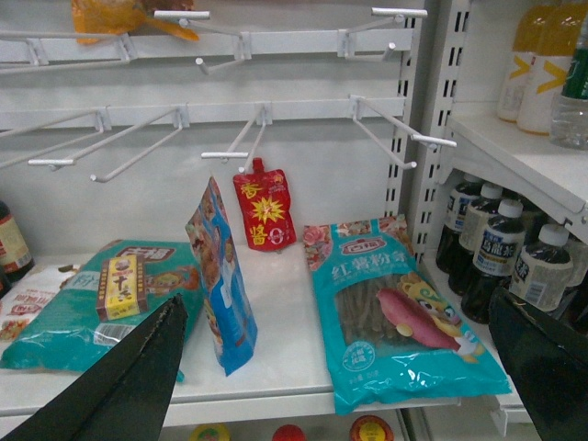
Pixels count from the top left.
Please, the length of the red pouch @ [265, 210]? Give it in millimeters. Probably 174mm.
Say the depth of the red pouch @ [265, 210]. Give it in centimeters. The red pouch @ [265, 210] sits about 68.9cm away.
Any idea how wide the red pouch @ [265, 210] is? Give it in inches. 3.8in
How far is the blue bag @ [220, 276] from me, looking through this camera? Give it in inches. Approximately 15.9in.
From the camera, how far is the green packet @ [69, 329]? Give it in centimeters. About 45.8cm from the camera.
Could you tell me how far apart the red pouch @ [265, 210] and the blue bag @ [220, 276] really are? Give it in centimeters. Best guess: 29.7cm.
